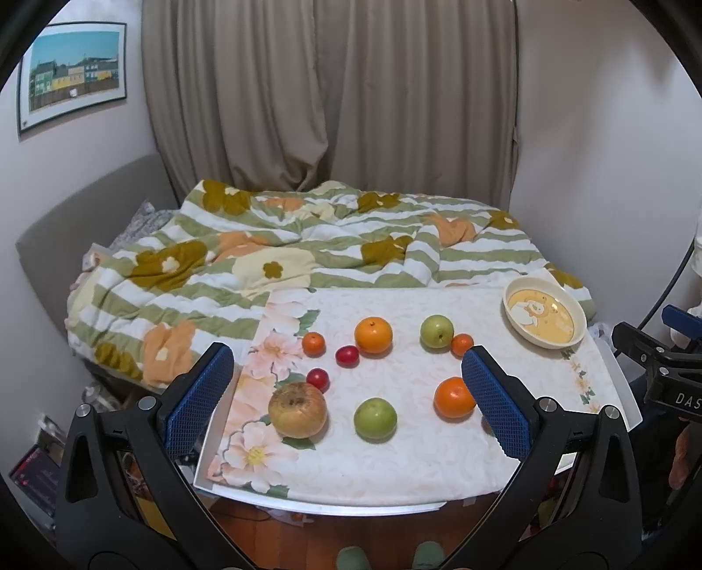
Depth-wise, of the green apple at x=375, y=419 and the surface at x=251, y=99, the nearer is the green apple at x=375, y=419.
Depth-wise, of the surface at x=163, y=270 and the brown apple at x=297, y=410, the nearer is the brown apple at x=297, y=410.
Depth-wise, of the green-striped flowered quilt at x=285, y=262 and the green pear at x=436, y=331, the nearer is the green pear.
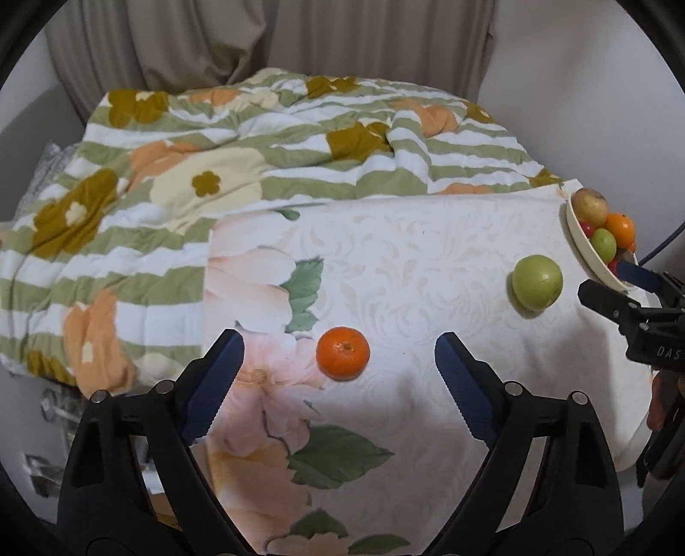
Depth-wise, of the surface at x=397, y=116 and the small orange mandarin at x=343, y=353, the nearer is the small orange mandarin at x=343, y=353.
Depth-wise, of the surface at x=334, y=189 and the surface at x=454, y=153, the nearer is the surface at x=334, y=189.
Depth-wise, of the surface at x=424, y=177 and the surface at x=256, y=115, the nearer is the surface at x=424, y=177.
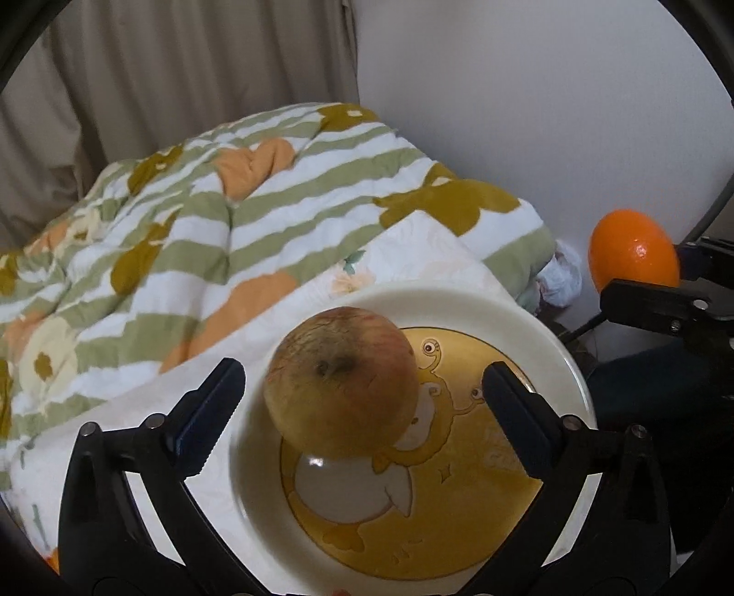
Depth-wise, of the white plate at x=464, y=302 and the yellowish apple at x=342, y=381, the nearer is the yellowish apple.
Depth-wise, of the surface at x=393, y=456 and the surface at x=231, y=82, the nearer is the surface at x=393, y=456.
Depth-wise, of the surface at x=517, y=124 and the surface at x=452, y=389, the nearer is the surface at x=452, y=389.
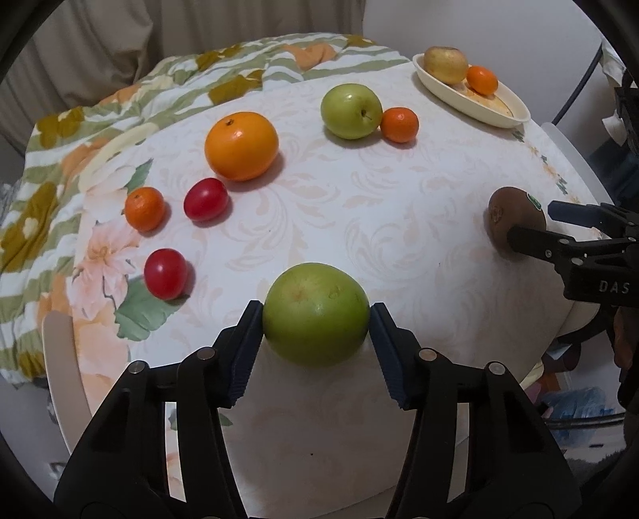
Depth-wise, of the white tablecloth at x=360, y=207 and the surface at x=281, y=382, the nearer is the surface at x=281, y=382.
